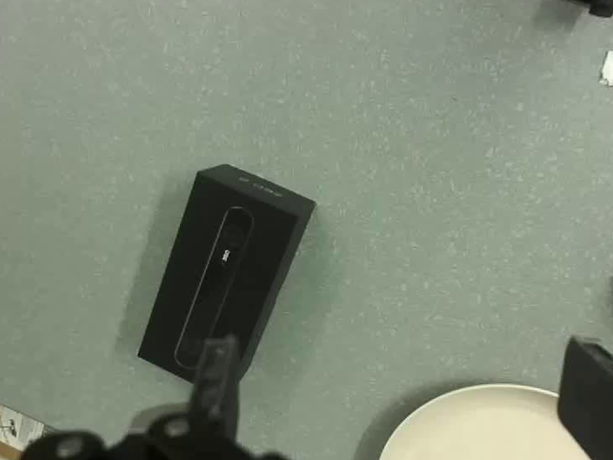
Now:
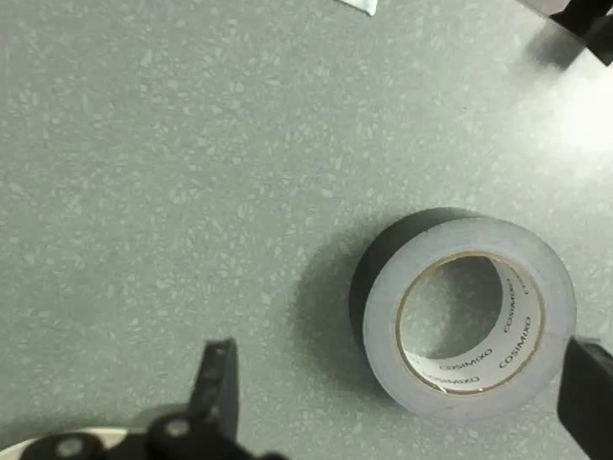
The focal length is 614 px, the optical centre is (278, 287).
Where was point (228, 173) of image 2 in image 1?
[552, 213]
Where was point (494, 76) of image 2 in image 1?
out of view
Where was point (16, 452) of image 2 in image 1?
[435, 402]
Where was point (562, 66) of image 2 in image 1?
out of view
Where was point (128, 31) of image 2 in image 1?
[476, 138]
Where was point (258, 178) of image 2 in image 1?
[574, 212]
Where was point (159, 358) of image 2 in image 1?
[515, 337]
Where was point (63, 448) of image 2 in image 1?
on the gripper
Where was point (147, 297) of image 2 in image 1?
[503, 300]
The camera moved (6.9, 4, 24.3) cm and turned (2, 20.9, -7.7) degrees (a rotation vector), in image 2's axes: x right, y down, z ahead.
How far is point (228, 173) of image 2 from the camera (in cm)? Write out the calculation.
Match in image 1: (552, 213)
Lens distortion: small
Corrected for the turn = (552, 213) rotated by (-2, -20.9, 7.7) degrees = (317, 260)
Parallax in x = 317 − 228 = 89 px
Pixels from centre = 317 − 278 = 39 px
Depth = (focal length × move right − pixels from centre × move ahead) / parallax = (614 × 6.9 − 39 × 24.3) / 89 = (4236.6 − 947.7) / 89 = 3288.9 / 89 = 37.0 cm
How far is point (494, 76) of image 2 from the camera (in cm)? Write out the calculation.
Match in image 1: out of view, so can't triangulate
Estimated depth ≈ 35.7 cm
